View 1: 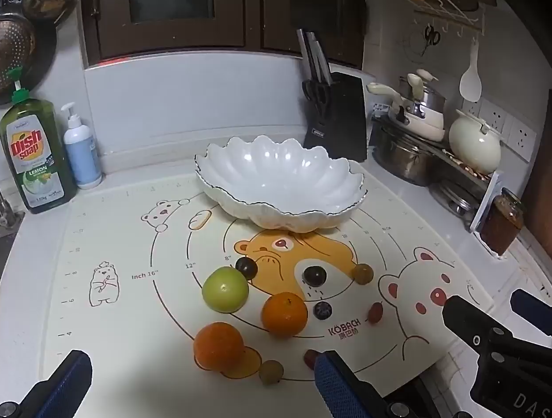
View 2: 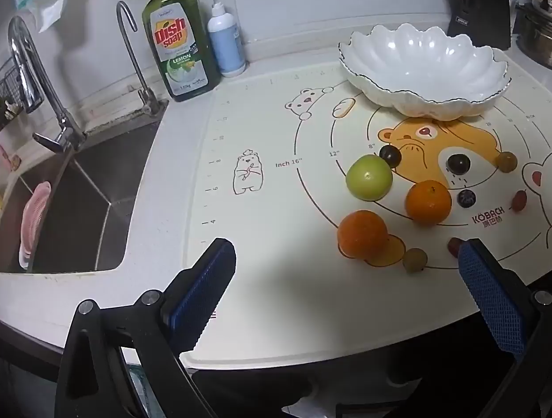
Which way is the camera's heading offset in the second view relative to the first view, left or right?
left

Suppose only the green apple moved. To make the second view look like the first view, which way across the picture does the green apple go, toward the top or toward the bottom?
toward the bottom

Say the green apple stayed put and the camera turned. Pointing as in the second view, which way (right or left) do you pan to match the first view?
right

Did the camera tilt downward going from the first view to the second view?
yes

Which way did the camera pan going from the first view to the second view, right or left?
left

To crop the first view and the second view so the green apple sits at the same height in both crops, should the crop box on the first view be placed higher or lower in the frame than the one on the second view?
lower

